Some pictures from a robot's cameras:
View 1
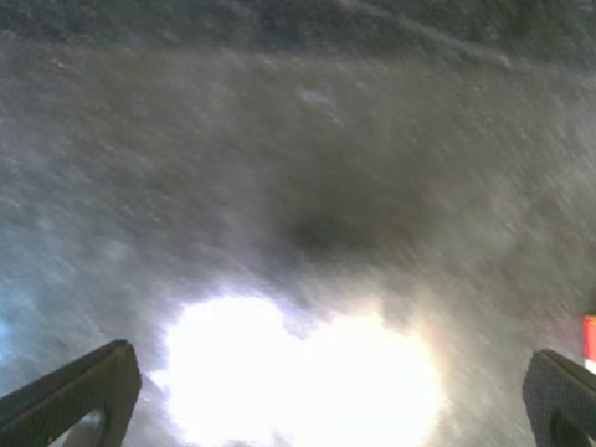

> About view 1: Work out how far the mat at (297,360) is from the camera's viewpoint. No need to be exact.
9 inches
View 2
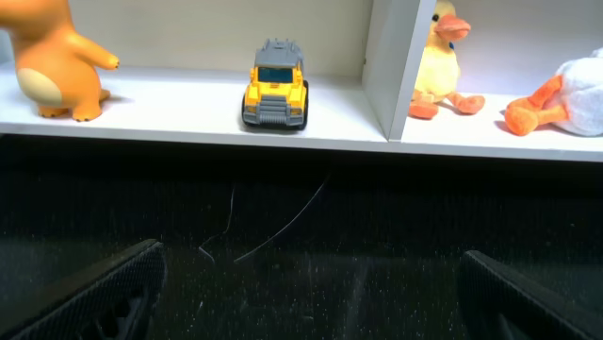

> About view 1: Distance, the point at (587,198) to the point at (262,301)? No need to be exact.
8 inches
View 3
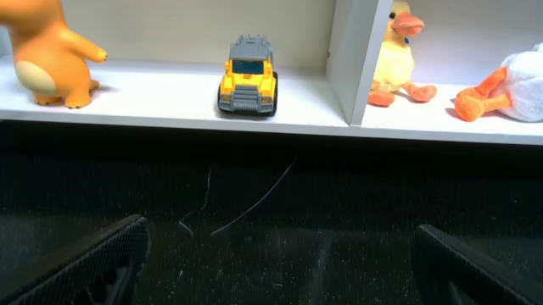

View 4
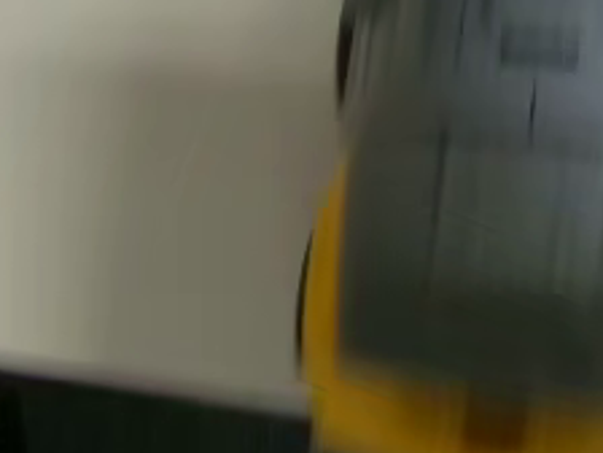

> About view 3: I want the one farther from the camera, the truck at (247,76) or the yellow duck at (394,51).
The yellow duck
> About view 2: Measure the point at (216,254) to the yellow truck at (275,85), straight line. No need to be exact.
6 inches
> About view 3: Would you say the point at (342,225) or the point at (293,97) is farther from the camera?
The point at (293,97)
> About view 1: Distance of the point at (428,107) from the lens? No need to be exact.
9 inches
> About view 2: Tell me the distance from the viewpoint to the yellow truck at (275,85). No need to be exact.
11 inches
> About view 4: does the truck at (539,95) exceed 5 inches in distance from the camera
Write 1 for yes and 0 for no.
0
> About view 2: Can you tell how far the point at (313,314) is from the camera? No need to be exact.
9 inches
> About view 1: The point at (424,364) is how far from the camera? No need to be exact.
9 inches
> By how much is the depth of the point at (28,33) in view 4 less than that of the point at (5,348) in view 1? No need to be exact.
3 inches
